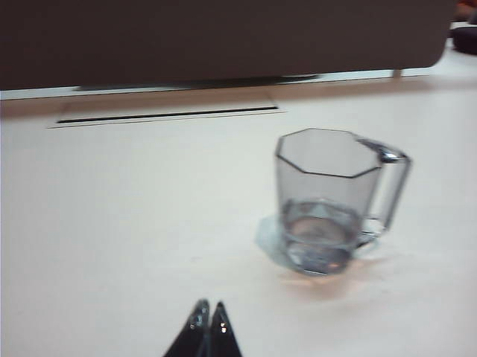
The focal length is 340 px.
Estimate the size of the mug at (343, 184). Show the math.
Actual size ≈ 11.7 cm
Edge pixels: (343, 131), (343, 269)
Size in the image = 269 − 131 = 138 px
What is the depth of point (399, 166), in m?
0.269
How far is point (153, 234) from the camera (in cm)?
33.2
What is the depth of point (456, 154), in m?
0.467
